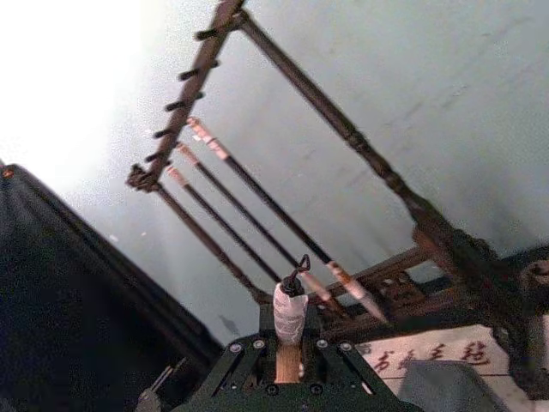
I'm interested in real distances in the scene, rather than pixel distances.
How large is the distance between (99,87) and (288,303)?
1.988 feet

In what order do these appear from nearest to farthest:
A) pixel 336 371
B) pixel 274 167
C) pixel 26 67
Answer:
pixel 336 371 → pixel 274 167 → pixel 26 67

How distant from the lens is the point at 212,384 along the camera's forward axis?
11.5 cm

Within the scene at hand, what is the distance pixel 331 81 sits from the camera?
345 millimetres

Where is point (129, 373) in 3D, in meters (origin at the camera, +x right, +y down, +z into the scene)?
(-0.392, 0.459, 0.917)

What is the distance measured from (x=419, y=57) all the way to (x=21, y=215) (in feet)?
3.640

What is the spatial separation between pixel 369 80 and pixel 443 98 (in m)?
0.069

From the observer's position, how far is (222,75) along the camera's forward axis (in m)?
0.418

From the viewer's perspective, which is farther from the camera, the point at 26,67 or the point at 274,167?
the point at 26,67

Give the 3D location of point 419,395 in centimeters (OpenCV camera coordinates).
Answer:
(9.2, 11.8, 20.9)

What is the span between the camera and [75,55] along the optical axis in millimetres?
570

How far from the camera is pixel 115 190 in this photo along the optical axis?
79.3cm

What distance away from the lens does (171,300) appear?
3.293ft

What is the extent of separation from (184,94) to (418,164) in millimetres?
239

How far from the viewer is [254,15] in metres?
0.347

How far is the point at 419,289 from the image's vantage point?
28.7 centimetres

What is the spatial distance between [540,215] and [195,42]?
1.379ft

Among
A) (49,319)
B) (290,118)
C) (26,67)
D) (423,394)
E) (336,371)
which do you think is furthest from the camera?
(49,319)

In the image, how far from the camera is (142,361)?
945 millimetres

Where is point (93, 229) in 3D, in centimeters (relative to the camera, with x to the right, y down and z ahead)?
(-54.5, 7.1, 102.0)

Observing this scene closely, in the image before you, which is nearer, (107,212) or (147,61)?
(147,61)

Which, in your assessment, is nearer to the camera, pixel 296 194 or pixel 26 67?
pixel 296 194

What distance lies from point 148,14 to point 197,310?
760mm
